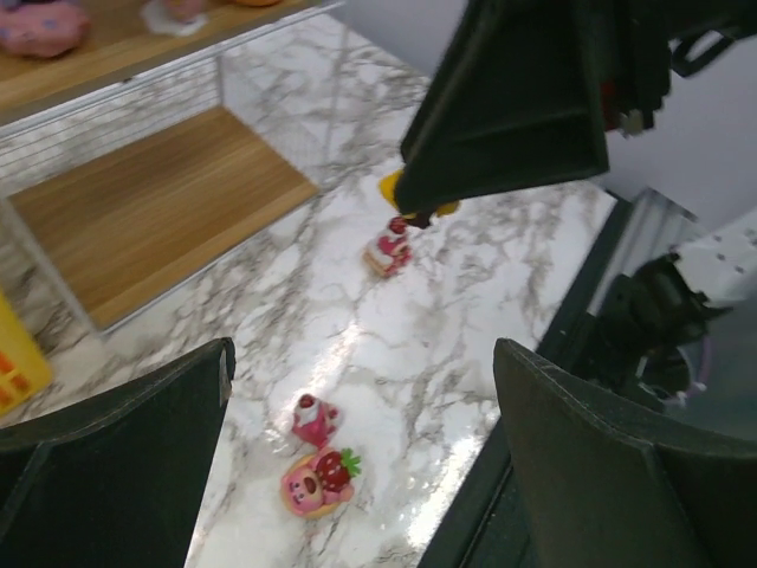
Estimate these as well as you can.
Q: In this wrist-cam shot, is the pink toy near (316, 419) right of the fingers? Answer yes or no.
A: no
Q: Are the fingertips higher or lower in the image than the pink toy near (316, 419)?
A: higher
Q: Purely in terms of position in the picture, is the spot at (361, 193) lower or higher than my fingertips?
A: higher
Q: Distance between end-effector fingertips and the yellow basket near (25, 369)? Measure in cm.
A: 35.1cm
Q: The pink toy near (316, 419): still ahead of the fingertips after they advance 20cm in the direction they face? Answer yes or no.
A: no
